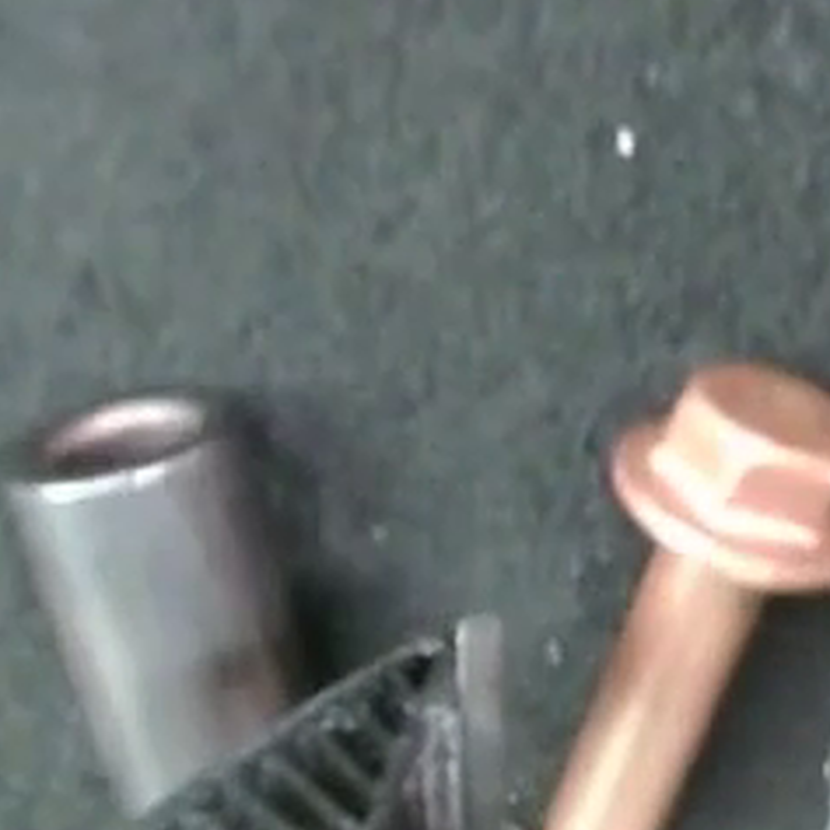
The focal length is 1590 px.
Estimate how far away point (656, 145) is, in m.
0.12
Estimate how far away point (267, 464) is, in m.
0.13
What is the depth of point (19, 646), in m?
0.13
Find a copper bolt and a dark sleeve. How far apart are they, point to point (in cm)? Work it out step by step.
Copper bolt: pixel (667, 758), depth: about 13.2 cm
Dark sleeve: pixel (159, 597), depth: about 12.6 cm
Difference across the image: about 4.3 cm
Depth difference = 13.2 - 12.6 = 0.6 cm
Straight-line distance = sqrt(difference across the image^2 + depth difference^2) = sqrt(4.3^2 + 0.6^2) = 4.3 cm
